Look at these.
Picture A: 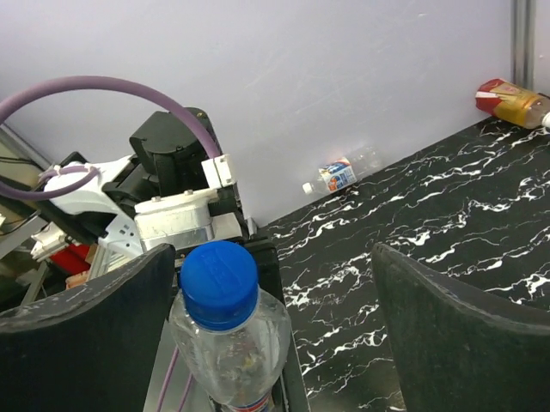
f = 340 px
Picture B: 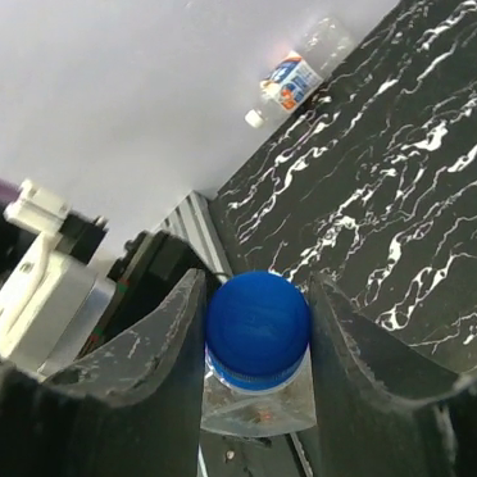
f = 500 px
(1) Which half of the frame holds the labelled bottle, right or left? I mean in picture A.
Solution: right
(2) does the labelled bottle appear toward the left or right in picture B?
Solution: right
